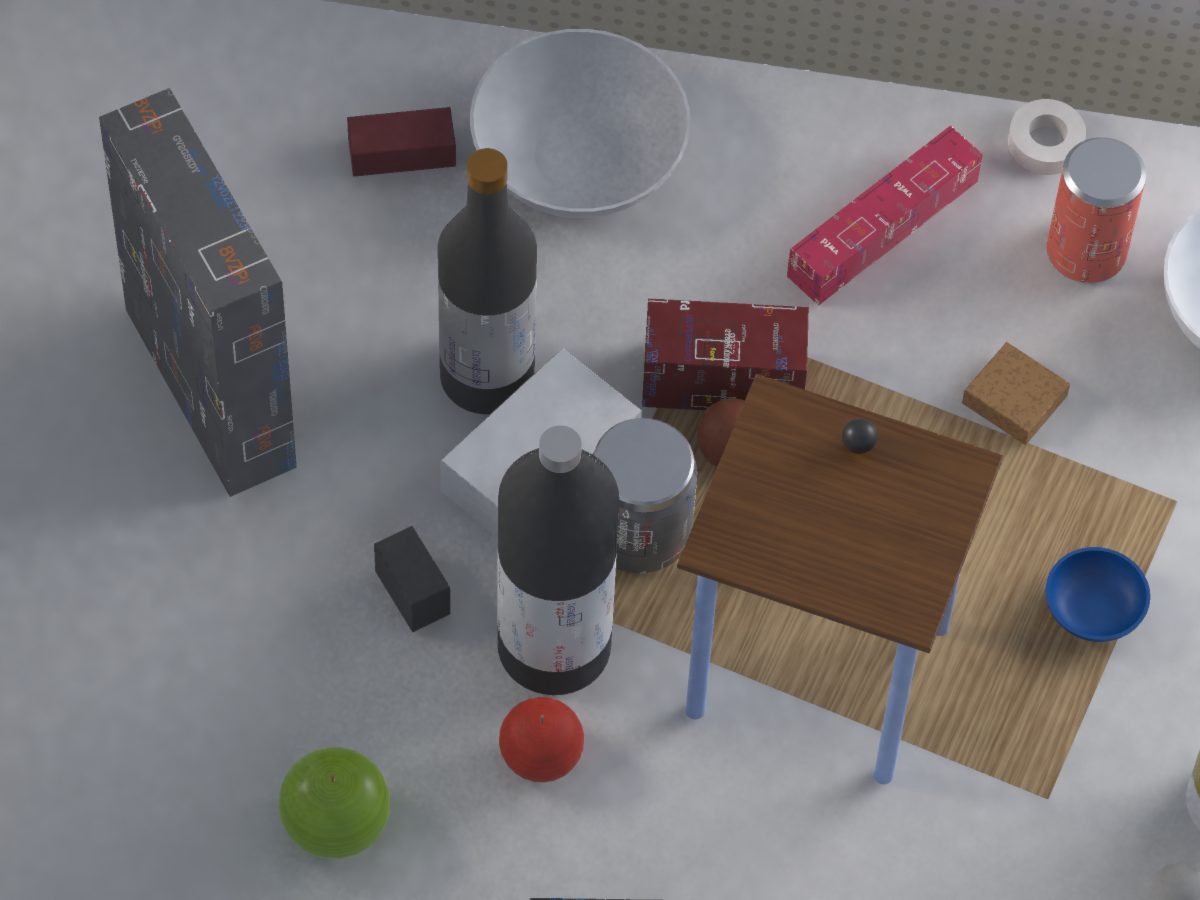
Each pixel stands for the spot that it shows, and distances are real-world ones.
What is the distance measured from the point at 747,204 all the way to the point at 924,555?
21.25 inches

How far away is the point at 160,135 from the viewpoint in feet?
10.442

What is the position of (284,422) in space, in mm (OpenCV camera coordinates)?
(-244, -21, 3293)

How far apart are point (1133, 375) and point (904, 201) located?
232 mm

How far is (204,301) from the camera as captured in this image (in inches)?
122.50

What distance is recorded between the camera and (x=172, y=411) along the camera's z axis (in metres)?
3.385

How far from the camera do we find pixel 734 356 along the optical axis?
334.0cm

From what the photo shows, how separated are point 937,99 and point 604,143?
0.927 ft

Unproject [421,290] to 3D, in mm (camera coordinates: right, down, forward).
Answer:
(-144, -129, 3447)

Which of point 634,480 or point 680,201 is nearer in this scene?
point 634,480

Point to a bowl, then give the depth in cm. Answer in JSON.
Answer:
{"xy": [582, 121], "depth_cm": 352.7}

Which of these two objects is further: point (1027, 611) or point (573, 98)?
point (573, 98)

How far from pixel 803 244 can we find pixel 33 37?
2.218 ft

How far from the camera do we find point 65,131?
3.515 metres

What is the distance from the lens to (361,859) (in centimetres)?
319.6

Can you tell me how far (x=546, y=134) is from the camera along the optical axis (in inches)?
138.59

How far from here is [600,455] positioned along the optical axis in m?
3.246

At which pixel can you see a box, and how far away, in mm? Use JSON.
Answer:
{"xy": [412, 579], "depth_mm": 3262}
